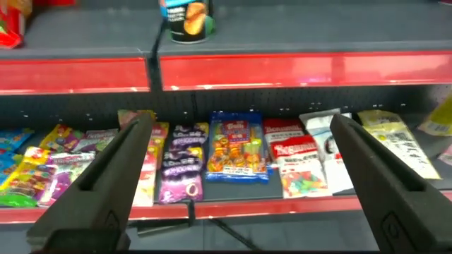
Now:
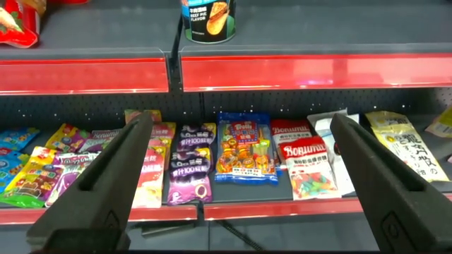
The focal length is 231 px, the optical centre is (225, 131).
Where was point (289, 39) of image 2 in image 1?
[268, 38]
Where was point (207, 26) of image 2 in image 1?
[185, 26]
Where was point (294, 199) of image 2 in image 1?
[285, 197]
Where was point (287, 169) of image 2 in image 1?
[277, 168]
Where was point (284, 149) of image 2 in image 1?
[275, 148]
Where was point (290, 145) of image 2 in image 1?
[281, 144]
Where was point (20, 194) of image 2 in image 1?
[12, 193]
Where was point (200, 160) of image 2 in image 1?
[191, 159]
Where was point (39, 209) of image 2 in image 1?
[32, 209]
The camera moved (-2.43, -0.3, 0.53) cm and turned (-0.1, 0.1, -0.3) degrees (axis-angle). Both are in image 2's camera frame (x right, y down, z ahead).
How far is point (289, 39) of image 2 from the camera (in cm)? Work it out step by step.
In image 1: (268, 38)
Lens distortion: small
Without the rotation = (268, 38) rotated by (0.1, -0.1, 0.3) degrees = (268, 38)
Parallax in x = 268 - 289 = -21 px
Pixels from centre = 268 - 225 = 43 px
Depth = (focal length · move right - pixels from centre · move ahead) / parallax = (231 · (-2.43) - 43 · 0.53) / (-21) = (-561.33 - 22.79) / (-21) = -584.12 / (-21) = 27.8 cm
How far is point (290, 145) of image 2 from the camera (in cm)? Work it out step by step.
In image 1: (281, 144)
Lens distortion: small
Without the rotation = (281, 144) rotated by (0.1, -0.1, 0.3) degrees = (281, 144)
Parallax in x = 281 - 290 = -9 px, too small to triangulate
Estimated depth ≈ 62.8 cm
